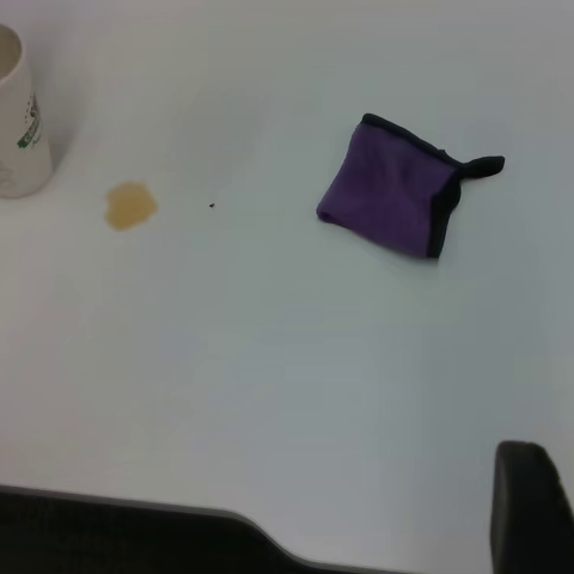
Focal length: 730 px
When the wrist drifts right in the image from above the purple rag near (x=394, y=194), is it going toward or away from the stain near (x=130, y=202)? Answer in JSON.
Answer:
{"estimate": "away from"}
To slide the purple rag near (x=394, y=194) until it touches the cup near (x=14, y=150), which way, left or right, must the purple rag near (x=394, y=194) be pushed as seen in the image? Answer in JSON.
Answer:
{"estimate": "left"}
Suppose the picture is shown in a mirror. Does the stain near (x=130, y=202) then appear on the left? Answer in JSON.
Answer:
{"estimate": "no"}
